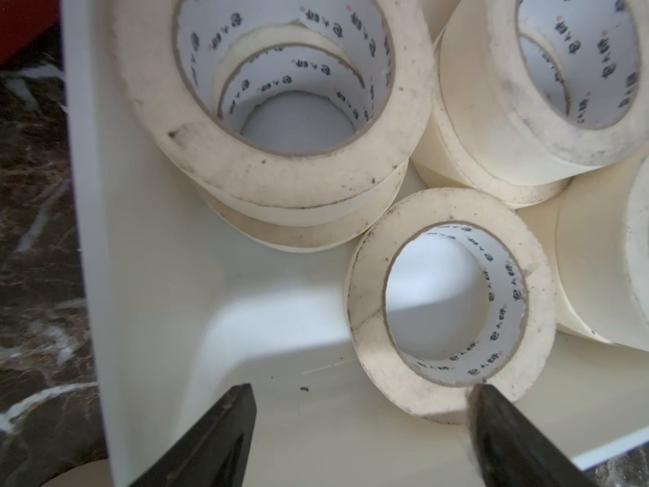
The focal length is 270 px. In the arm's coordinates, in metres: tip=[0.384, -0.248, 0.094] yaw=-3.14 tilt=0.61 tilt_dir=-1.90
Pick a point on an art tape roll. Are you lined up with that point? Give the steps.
Art tape roll: at (463, 215)
Going straight down, the gripper lands at: (334, 341)
Offset right in the image ~ 0.065 m
Offset up in the image ~ 0.070 m
Image right, in the arm's axes = (cos(yaw), sin(yaw)) = (cos(-3.14), sin(-3.14)) = (-1.000, -0.002)
Image up, in the arm's axes = (-sin(yaw), cos(yaw)) = (0.002, -1.000)
Move = offset right * image right + offset up * image up = 0.065 * (-1.000, -0.002) + 0.070 * (0.002, -1.000) = (-0.065, -0.070) m
Target = tip + move = (0.384, -0.248) + (-0.065, -0.070) = (0.319, -0.318) m
Length of the move = sqrt((-0.065)**2 + (-0.070)**2) = 0.096 m
Lined up (within 0.02 m)? 0.096 >= 0.02, so no
